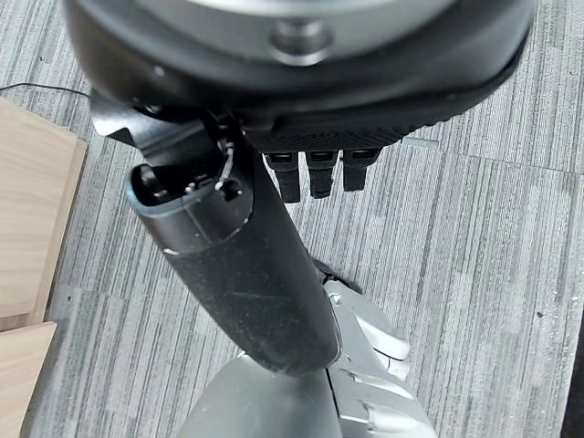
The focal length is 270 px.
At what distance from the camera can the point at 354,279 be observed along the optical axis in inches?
23.84

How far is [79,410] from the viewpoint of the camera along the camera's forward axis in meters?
0.644

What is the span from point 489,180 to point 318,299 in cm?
66.7

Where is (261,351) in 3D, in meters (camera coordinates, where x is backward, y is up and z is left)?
(-0.083, -0.037, 0.009)

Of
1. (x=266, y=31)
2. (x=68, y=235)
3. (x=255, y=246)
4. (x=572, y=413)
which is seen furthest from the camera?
(x=68, y=235)

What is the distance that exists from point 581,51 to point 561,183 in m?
0.299

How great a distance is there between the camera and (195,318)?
63.5 cm

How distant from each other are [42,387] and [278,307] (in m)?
0.898

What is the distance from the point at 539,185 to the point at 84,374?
1.089 meters

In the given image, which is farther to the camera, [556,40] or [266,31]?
[556,40]

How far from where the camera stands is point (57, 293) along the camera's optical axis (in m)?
0.671

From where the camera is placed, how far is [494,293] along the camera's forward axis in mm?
576

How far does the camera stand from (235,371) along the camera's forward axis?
0.154m

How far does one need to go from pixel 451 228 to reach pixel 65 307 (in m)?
0.901

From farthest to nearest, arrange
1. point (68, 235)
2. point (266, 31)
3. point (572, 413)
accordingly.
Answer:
1. point (68, 235)
2. point (572, 413)
3. point (266, 31)

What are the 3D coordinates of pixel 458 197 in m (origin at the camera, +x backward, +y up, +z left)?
(-0.602, 0.066, -0.360)

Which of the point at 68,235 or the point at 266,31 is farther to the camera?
the point at 68,235

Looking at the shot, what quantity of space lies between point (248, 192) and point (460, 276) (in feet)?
2.125

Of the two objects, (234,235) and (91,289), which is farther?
(91,289)

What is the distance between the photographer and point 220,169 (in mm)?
58

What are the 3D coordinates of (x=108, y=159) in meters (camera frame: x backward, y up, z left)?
(-0.682, 0.168, 0.444)

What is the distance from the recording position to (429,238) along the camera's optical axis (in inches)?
23.61

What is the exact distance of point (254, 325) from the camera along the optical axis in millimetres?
75
